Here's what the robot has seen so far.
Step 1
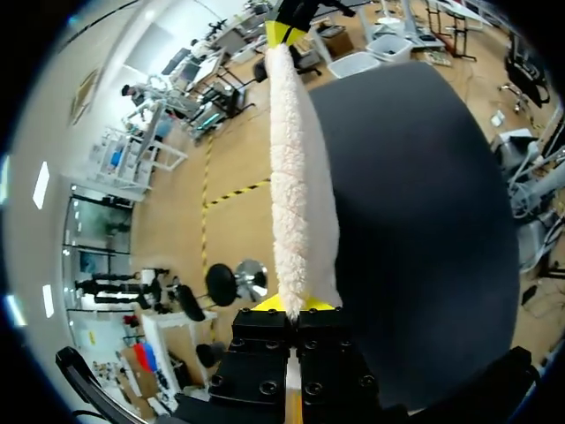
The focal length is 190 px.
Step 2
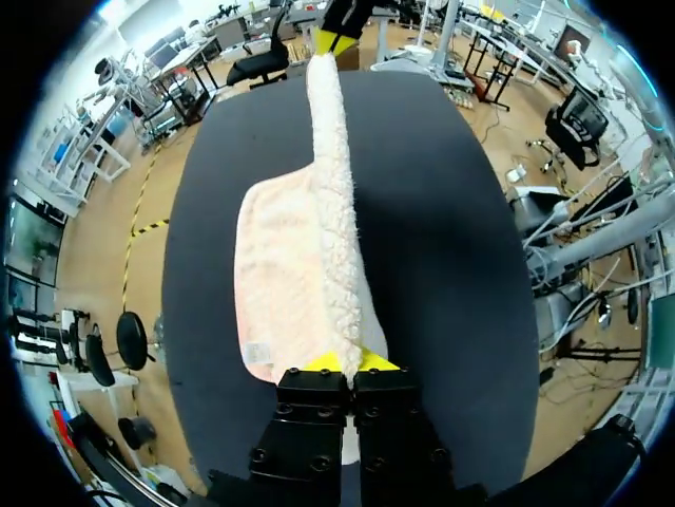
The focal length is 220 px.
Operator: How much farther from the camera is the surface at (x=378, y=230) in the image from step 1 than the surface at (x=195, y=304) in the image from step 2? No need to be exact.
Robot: 0.1 m
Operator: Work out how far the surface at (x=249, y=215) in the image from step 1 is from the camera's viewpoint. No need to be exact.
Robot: 1.6 m
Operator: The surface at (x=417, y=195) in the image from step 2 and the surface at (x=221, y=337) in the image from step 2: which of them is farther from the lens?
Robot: the surface at (x=417, y=195) in the image from step 2
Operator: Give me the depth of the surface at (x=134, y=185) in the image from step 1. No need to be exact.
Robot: 2.7 m
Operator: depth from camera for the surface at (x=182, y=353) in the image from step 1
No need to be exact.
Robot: 1.8 m
